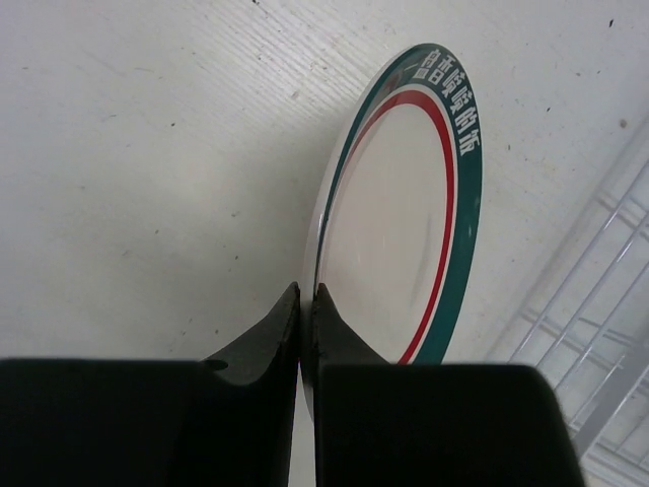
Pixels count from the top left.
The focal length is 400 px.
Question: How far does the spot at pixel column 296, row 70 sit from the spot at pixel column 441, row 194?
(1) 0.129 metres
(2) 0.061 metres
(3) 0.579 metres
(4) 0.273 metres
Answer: (1) 0.129 metres

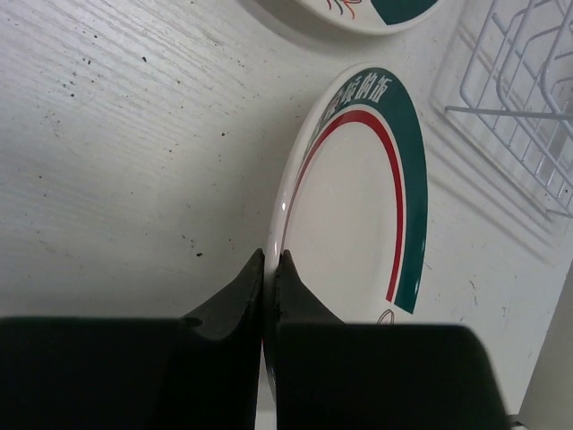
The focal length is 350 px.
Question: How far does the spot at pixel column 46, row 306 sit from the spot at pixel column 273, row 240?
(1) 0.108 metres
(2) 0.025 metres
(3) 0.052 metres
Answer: (1) 0.108 metres

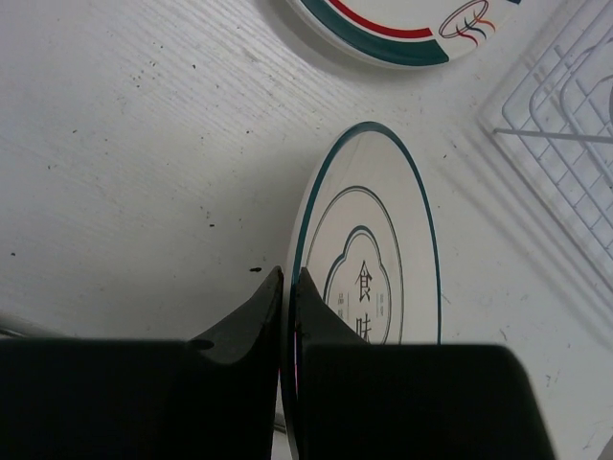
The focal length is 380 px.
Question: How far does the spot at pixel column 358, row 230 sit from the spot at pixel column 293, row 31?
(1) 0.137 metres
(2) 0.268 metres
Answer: (1) 0.137 metres

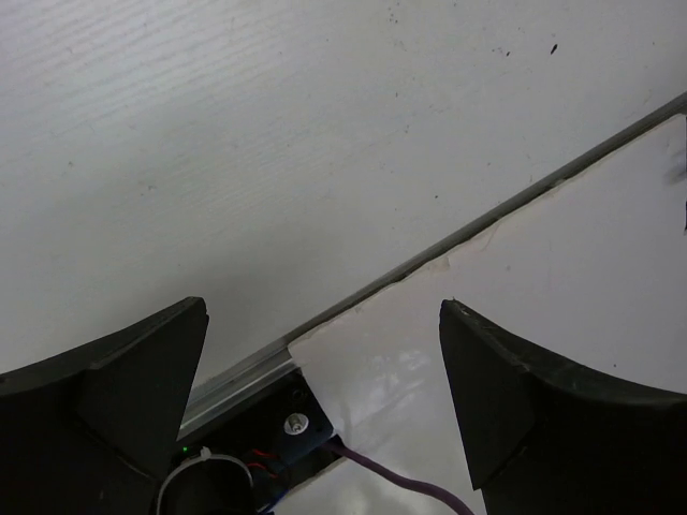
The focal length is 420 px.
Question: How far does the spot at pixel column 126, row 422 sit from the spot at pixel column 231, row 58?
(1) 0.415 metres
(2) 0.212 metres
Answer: (2) 0.212 metres

